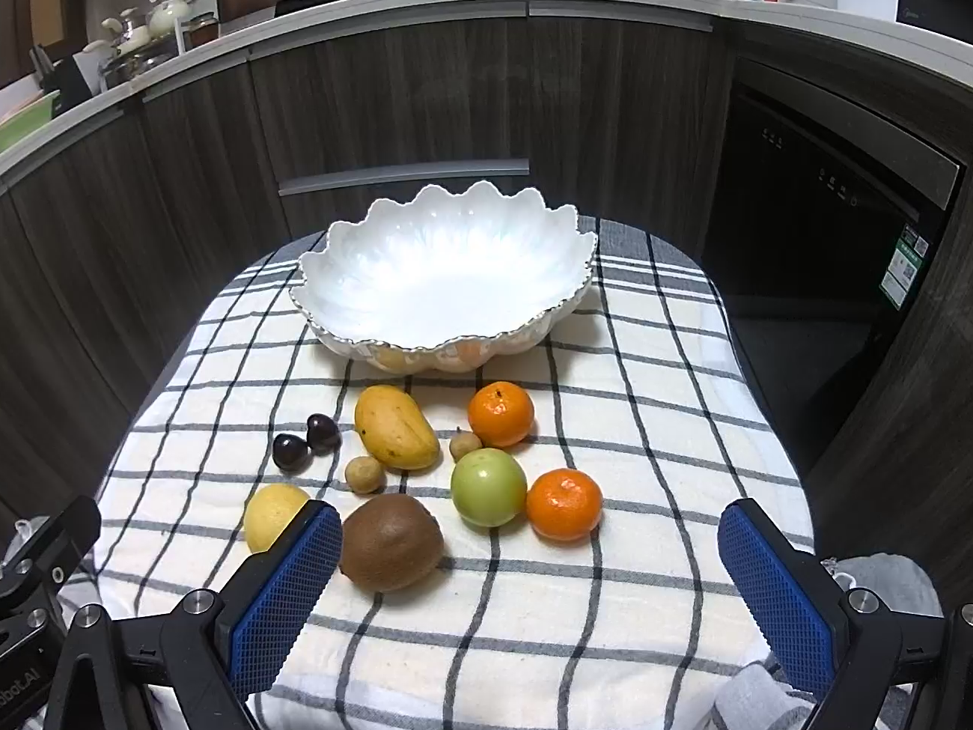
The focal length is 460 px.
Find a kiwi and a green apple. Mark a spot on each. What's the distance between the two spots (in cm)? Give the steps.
Kiwi: at (391, 537), depth ≈ 22.7 cm
Green apple: at (486, 480), depth ≈ 26.4 cm
Gap in the image plane ≈ 5.5 cm
Depth gap = 26.4 - 22.7 = 3.7 cm
Distance = sqrt(gap in the image plane^2 + depth gap^2) = sqrt(5.5^2 + 3.7^2) = 6.6 cm
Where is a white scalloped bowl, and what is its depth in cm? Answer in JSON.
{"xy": [445, 281], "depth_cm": 47.3}
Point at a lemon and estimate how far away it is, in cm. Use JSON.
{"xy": [270, 510], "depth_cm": 22.9}
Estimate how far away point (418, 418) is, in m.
0.317
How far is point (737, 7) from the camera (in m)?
0.556
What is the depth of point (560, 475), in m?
0.273
